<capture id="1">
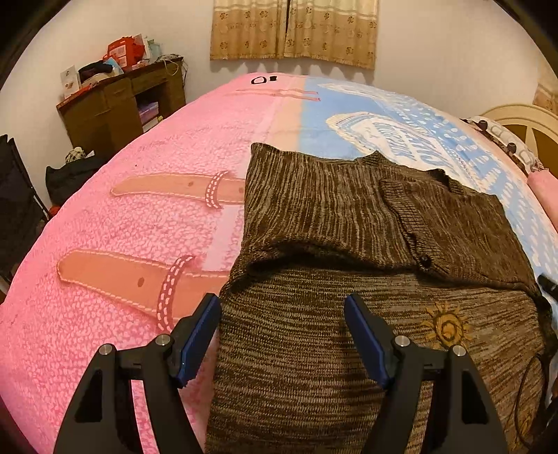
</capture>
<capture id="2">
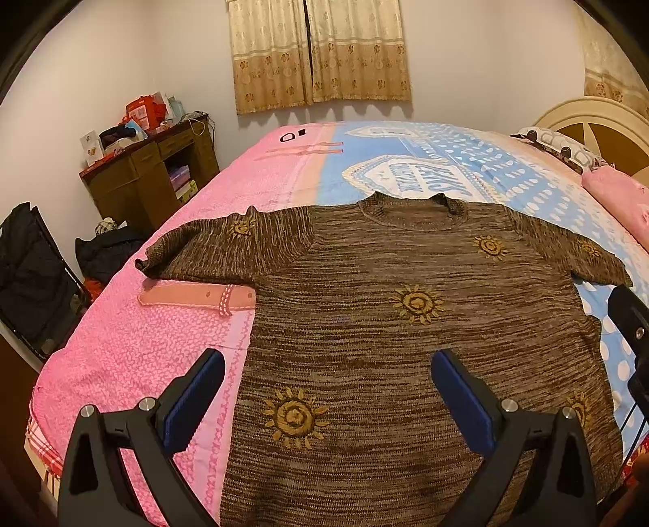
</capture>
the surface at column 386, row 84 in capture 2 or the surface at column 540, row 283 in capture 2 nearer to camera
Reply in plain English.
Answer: The surface at column 540, row 283 in capture 2 is closest.
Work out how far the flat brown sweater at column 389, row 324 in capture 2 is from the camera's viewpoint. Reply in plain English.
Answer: I'd estimate 225 millimeters.
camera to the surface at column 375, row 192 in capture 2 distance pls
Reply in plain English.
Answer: 405 millimeters.
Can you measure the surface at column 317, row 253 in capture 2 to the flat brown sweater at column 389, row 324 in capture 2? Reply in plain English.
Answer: roughly 135 millimeters
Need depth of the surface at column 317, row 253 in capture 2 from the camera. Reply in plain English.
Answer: Roughly 312 millimeters.
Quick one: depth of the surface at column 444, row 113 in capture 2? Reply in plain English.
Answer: The camera is 1652 millimeters from the surface at column 444, row 113 in capture 2.
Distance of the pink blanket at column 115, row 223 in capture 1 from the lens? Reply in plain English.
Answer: Roughly 165 millimeters.
